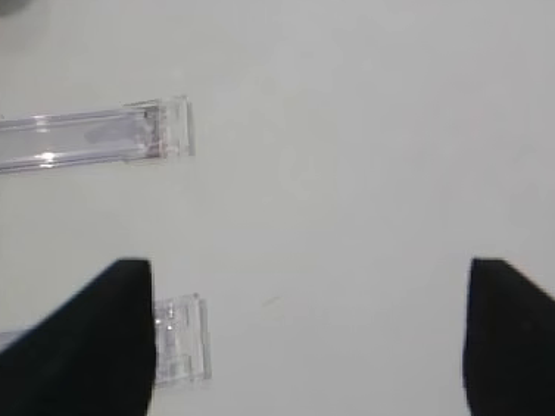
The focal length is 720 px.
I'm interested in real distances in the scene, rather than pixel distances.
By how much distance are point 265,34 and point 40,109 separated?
0.144 metres

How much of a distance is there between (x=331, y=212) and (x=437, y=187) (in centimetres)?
6.1

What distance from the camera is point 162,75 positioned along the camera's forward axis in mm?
435

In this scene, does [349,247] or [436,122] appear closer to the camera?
[349,247]

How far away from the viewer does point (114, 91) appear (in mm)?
427

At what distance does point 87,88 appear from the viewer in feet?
1.407

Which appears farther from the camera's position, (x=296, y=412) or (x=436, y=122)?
(x=436, y=122)

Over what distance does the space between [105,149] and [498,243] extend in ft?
0.720

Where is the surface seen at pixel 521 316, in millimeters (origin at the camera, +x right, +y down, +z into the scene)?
(33, 15, 96)

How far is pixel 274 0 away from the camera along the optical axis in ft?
1.554

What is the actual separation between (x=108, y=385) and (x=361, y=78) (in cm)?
35.9

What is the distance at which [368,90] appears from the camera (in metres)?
0.430

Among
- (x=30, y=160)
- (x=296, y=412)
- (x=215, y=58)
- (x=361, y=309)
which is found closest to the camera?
(x=296, y=412)

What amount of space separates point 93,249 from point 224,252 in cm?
6.6

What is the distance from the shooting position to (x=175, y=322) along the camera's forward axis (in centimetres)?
34.8

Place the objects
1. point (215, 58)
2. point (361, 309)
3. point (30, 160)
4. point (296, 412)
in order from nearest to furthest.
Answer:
1. point (296, 412)
2. point (361, 309)
3. point (30, 160)
4. point (215, 58)

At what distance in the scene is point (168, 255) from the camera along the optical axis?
368mm

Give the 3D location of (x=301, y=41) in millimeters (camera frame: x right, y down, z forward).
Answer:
(15, -106, 452)

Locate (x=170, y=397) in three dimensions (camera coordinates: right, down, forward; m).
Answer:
(-0.047, 0.084, 0.329)

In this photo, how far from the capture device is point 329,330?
34.6 centimetres

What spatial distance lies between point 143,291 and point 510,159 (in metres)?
0.329

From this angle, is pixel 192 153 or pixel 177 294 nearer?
pixel 177 294

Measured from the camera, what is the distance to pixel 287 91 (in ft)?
1.408
